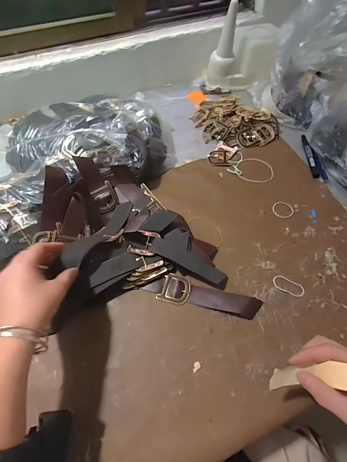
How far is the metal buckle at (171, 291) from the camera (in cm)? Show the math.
Edges: (162, 286), (190, 294)
True span across the line of sight ≈ 4.7 cm
Span in the image = √((190 − 162)² + (294 − 286)²) = 29 px
Focal length ≈ 250 px
Depth = focal length × true span / span in the image = 250 × 4.7 / 29 = 40.5 cm
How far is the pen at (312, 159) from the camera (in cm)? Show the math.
Edges: (303, 134), (317, 178)
True span across the line of sight ≈ 10.5 cm
Span in the image = √((317 − 303)² + (178 − 134)²) = 46 px
Depth = focal length × true span / span in the image = 250 × 10.5 / 46 = 57.1 cm
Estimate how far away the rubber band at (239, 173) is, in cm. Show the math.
Edges: (226, 168), (273, 178)
True span across the line of sight ≈ 10.5 cm
Span in the image = √((273 − 226)² + (178 − 168)²) = 48 px
Depth = focal length × true span / span in the image = 250 × 10.5 / 48 = 54.7 cm
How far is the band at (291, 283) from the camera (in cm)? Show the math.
Edges: (272, 279), (304, 295)
True span across the line of sight ≈ 6.0 cm
Span in the image = √((304 − 272)² + (295 − 279)²) = 36 px
Depth = focal length × true span / span in the image = 250 × 6.0 / 36 = 41.7 cm
